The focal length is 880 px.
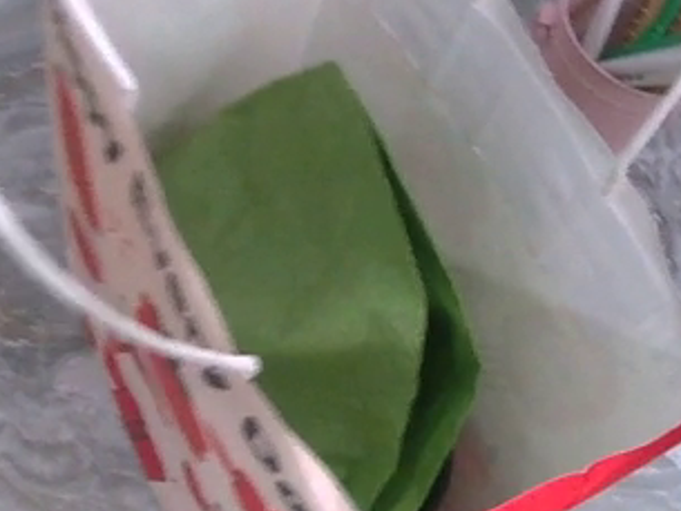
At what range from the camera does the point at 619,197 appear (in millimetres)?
258

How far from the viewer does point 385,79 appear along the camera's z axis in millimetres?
327

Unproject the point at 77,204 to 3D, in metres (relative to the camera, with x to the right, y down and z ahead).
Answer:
(-0.099, -0.019, 0.328)

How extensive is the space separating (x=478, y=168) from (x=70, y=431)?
0.26 metres

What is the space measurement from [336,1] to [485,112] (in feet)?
0.26

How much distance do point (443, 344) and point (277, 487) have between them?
95mm

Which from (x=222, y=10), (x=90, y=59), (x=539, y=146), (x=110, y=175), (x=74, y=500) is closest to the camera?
(x=90, y=59)

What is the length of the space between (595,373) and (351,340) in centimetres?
8.0

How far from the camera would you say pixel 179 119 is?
36.1 cm

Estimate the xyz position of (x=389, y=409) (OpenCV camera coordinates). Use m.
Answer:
(0.016, 0.051, 0.286)

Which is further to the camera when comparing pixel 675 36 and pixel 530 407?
pixel 675 36

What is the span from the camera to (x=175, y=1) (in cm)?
30.7

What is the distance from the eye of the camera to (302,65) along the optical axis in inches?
14.24

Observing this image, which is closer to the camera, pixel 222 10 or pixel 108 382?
pixel 222 10

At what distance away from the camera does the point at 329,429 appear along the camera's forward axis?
0.29 meters

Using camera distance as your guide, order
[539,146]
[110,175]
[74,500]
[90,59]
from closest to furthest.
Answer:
[90,59] → [110,175] → [539,146] → [74,500]

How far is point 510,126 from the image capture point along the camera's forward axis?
11.23 inches

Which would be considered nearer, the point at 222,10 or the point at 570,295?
the point at 570,295

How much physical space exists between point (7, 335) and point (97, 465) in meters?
0.08

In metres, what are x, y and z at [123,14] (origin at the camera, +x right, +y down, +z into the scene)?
(-0.074, -0.082, 0.300)

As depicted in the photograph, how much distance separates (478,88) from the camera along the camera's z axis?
0.29 meters

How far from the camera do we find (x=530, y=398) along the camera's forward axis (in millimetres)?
322

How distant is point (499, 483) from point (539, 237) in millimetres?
120
